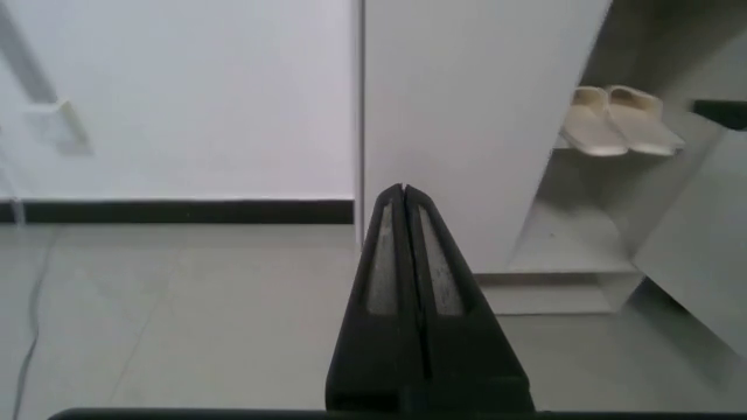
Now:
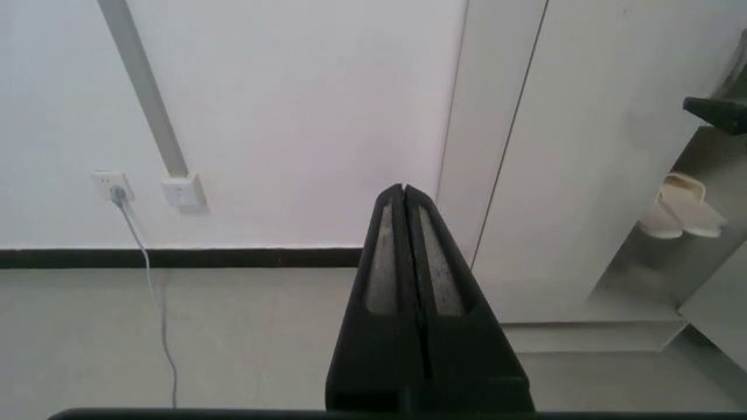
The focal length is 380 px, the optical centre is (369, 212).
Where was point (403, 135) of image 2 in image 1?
[301, 48]
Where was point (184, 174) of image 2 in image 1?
[52, 100]
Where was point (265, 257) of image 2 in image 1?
[167, 210]
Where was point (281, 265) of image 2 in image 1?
[188, 221]
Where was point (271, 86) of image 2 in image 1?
out of view
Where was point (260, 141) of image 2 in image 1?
[133, 56]
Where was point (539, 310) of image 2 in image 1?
hidden
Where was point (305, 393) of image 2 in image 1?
[186, 361]
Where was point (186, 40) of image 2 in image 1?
out of view
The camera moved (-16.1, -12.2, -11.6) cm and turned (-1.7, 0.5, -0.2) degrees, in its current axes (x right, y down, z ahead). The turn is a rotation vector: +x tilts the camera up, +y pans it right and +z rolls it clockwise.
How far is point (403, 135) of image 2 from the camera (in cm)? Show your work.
Match in image 1: (301, 48)
Lens distortion: small
With the camera's turn undone = (301, 48) rotated by (1.7, -0.5, 0.2) degrees = (297, 34)
Parallax in x = 297 − 403 = -106 px
Pixels from centre = 297 − 369 = -72 px
Depth = (focal length × move right − pixels from centre × move ahead) / parallax = (380 × (-16.1) − (-72) × (-11.6)) / (-106) = (-6118 − 835.2) / (-106) = -6953.2 / (-106) = 65.6 cm
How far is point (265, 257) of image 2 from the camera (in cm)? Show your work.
Match in image 1: (167, 210)
Lens distortion: small
With the camera's turn undone = (167, 210) rotated by (1.7, -0.5, 0.2) degrees = (163, 198)
Parallax in x = 163 − 265 = -102 px
Pixels from centre = 163 − 369 = -206 px
Depth = (focal length × move right − pixels from centre × move ahead) / parallax = (380 × (-16.1) − (-206) × (-11.6)) / (-102) = (-6118 − 2389.6) / (-102) = -8507.6 / (-102) = 83.4 cm
